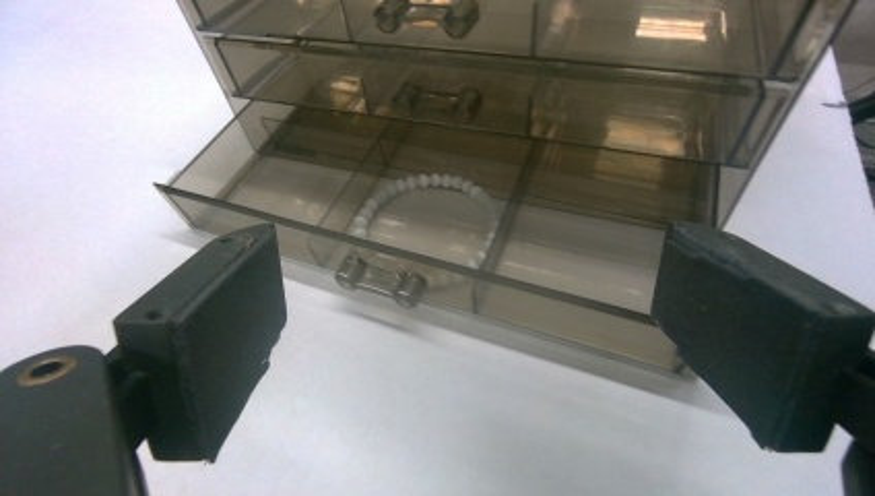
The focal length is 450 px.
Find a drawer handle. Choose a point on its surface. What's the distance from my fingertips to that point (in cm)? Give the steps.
Where the fingertips would meet: pixel (472, 273), depth ≈ 11.2 cm
Drawer handle: pixel (413, 100), depth ≈ 17.9 cm
Ahead = object depth − fingertip depth = 17.9 − 11.2 = 6.7 cm
Right of the fingertips ≈ -1.8 cm
Down from the fingertips ≈ -6.5 cm
Straight-line distance = √(ahead² + right² + down²) = √(6.7² + (-1.8)² + (-6.5)²) = 9.5 cm
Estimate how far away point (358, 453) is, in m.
0.15
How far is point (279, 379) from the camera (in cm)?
16.5
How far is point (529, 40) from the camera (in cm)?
15.0
